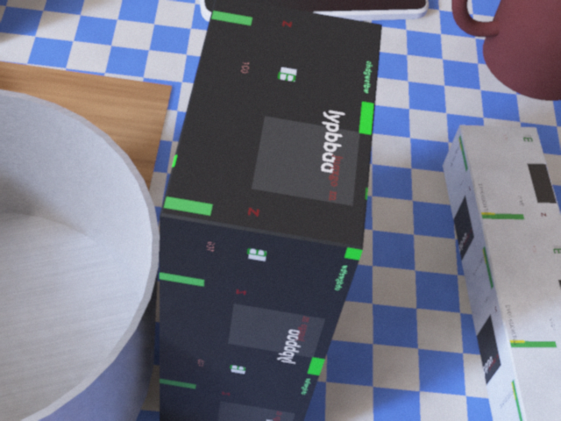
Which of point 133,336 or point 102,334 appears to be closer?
point 133,336

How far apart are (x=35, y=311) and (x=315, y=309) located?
0.183 m

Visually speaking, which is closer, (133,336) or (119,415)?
(133,336)

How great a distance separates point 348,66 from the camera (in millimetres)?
326

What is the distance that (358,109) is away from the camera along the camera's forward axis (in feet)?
1.030

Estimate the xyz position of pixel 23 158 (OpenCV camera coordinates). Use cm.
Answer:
(-12.5, -2.5, 43.3)

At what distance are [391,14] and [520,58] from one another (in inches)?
3.63

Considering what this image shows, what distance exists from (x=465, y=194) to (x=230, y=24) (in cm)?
20.4

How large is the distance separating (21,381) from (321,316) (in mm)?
174

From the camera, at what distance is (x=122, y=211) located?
418mm

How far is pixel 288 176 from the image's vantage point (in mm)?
293

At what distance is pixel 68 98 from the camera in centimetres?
52.5

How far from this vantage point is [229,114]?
30.6 centimetres

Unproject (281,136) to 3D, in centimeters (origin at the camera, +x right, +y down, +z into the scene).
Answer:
(0.0, -2.5, 30.3)

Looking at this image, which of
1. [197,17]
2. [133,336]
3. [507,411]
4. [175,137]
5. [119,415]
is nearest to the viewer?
[133,336]

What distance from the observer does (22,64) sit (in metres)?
0.537

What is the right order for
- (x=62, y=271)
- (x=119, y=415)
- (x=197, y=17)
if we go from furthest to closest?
(x=197, y=17)
(x=62, y=271)
(x=119, y=415)

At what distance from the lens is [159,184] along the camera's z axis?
499 millimetres

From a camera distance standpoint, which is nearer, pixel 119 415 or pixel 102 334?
pixel 119 415

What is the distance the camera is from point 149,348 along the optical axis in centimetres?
38.9

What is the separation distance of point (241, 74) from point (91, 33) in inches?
10.69

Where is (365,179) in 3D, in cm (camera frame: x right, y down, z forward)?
(2.9, -1.0, 29.6)

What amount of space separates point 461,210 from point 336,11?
6.77 inches
